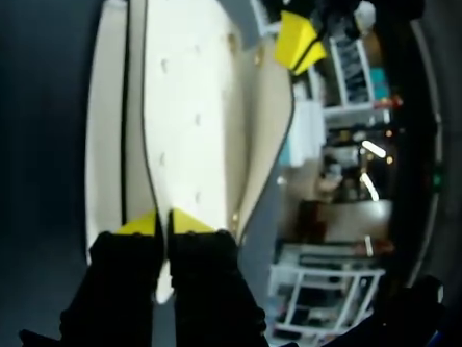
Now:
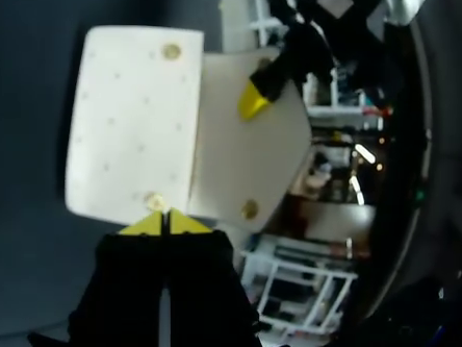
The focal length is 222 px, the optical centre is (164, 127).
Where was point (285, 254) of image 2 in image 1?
[310, 262]
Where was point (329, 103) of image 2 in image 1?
[339, 103]
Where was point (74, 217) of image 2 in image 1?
hidden
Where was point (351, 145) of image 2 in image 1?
[358, 142]
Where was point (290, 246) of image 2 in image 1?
[314, 252]
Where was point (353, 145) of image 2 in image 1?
[360, 142]
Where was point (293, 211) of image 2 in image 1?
[311, 216]
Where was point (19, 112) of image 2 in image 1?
[38, 128]
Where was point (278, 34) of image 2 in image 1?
hidden
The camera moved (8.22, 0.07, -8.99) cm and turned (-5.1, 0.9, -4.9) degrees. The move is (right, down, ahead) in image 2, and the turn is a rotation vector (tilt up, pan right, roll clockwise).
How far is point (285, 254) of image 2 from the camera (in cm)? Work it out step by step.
Same point in image 1: (310, 262)
Lens distortion: too large to triangulate
Estimated depth ≈ 223.0 cm
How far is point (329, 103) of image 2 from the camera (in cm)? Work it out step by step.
Same point in image 1: (339, 103)
Lens distortion: too large to triangulate
Estimated depth ≈ 215.7 cm
